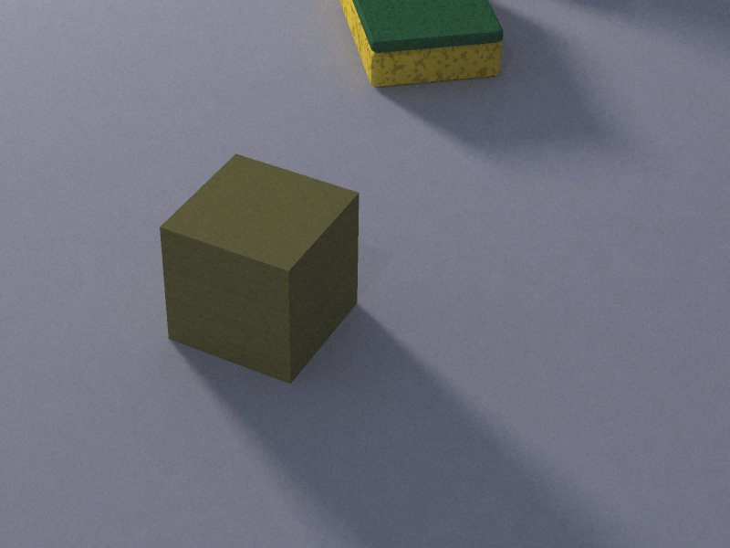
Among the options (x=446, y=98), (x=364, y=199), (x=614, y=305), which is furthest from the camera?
(x=446, y=98)

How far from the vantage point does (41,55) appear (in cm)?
78.4

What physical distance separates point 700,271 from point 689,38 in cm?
19.0

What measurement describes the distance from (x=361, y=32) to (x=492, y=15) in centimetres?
6.3

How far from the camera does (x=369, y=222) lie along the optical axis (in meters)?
0.682

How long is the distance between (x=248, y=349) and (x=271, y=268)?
44mm

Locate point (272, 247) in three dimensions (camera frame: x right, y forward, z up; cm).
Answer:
(-3.3, 57.9, 0.9)

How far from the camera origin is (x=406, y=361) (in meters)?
0.613

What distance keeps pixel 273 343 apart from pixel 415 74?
216mm

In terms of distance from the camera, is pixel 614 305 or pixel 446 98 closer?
pixel 614 305

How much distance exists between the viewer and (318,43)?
2.615ft

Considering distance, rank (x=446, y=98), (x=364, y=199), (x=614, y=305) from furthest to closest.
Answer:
(x=446, y=98) → (x=364, y=199) → (x=614, y=305)

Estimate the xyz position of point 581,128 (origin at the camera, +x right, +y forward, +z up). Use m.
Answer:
(0.100, 0.741, 0.067)

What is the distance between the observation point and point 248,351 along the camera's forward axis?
0.603 meters

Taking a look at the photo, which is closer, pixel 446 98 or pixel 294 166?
pixel 294 166

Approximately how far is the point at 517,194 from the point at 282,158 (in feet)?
0.350

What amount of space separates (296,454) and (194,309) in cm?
7.1

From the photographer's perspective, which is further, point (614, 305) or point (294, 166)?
point (294, 166)

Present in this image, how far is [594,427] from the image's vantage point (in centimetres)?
58.6

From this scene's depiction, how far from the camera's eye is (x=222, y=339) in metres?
0.606

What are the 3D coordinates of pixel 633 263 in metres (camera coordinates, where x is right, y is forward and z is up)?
(0.111, 0.663, 0.004)

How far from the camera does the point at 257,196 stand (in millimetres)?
603

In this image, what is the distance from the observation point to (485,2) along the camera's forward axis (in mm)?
780
